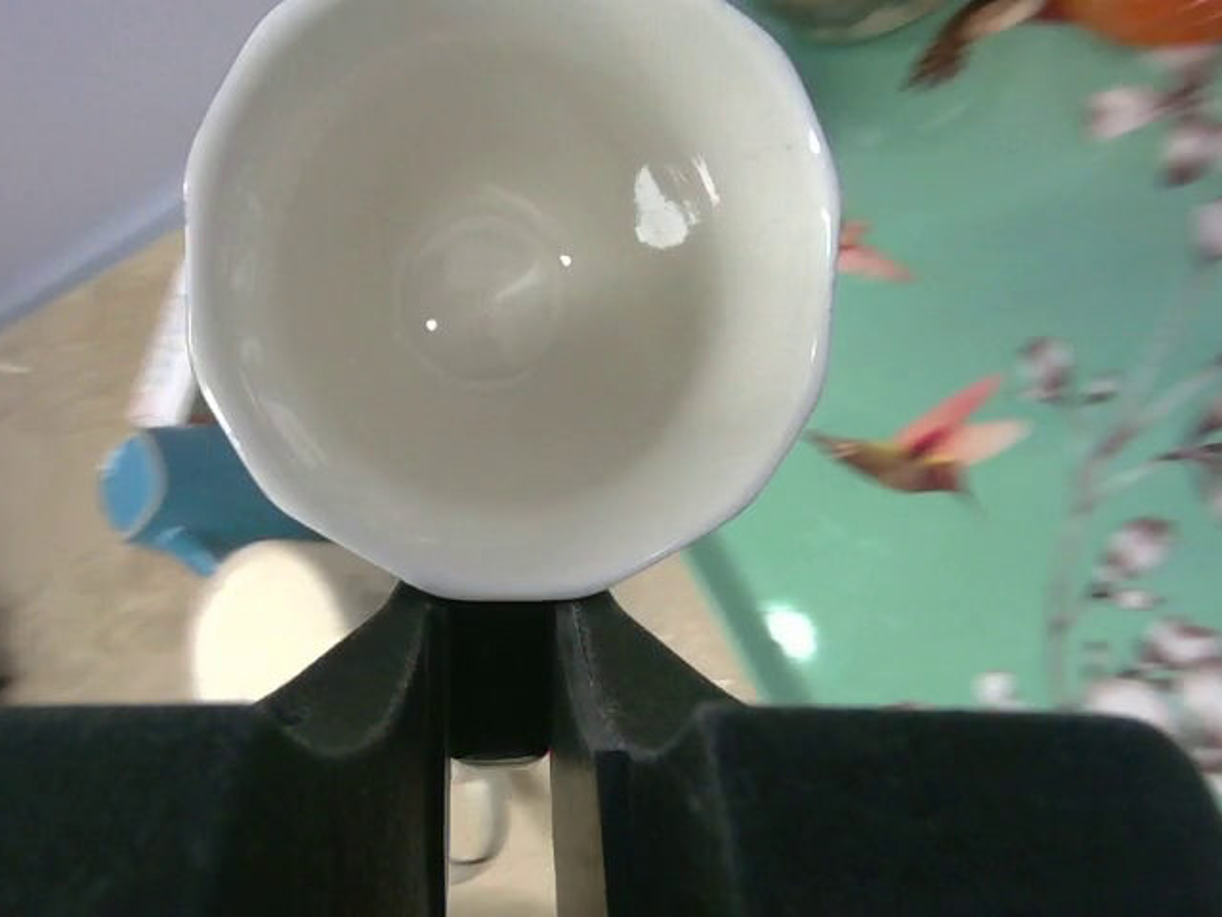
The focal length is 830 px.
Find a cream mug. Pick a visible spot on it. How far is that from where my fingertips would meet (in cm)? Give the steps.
Where the fingertips would meet: at (502, 556), depth ≈ 15.0 cm
Cream mug: at (516, 190), depth ≈ 11.4 cm
Ahead = object depth − fingertip depth = 11.4 − 15.0 = -3.6 cm
Right of the fingertips ≈ 0.2 cm
Down from the fingertips ≈ -5.4 cm
Total distance = √(ahead² + right² + down²) = √((-3.6)² + 0.2² + (-5.4)²) = 6.5 cm
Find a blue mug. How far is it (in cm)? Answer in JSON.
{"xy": [189, 507], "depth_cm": 39.7}
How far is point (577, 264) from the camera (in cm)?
11.5
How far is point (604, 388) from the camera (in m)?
0.112
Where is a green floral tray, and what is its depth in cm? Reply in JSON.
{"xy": [1072, 291], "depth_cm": 27.7}
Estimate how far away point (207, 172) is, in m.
0.095
